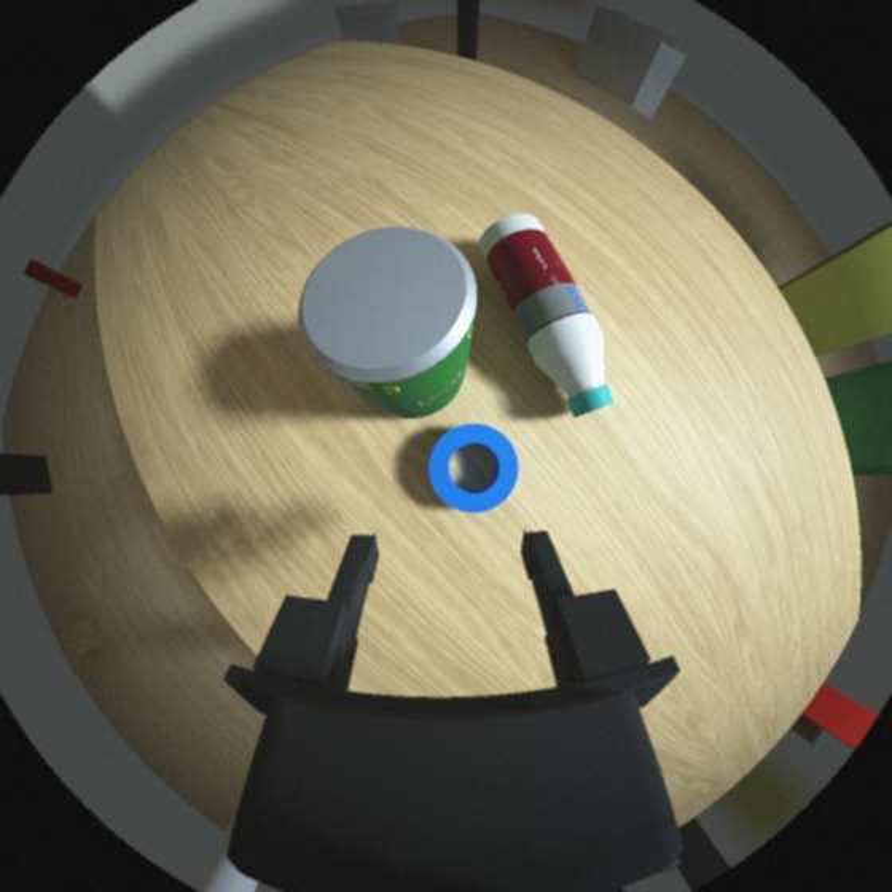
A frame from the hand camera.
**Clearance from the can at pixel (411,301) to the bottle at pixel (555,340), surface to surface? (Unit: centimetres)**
4.0

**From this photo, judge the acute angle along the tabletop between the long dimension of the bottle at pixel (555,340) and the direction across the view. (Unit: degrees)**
70

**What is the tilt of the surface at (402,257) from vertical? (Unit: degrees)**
90

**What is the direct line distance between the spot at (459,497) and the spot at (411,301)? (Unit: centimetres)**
12.4

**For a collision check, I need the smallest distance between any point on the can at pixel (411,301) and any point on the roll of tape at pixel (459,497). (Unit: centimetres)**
1.6

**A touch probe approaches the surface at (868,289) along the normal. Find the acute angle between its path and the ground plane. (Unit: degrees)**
0

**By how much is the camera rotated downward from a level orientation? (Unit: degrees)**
87

